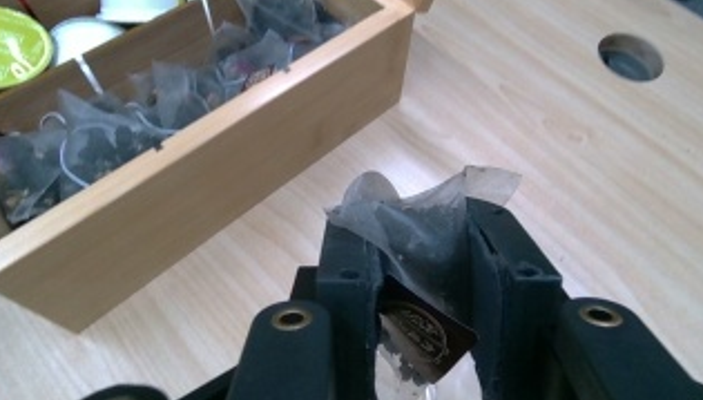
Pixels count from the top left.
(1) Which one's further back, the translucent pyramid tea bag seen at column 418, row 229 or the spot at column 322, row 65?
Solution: the spot at column 322, row 65
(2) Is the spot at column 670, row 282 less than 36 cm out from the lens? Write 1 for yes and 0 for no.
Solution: 1
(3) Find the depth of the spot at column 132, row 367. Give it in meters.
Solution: 0.237 m
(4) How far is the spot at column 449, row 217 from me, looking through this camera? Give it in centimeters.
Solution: 9.5 cm
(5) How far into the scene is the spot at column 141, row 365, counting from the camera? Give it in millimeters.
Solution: 238 mm
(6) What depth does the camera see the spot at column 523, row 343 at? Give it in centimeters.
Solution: 7.5 cm
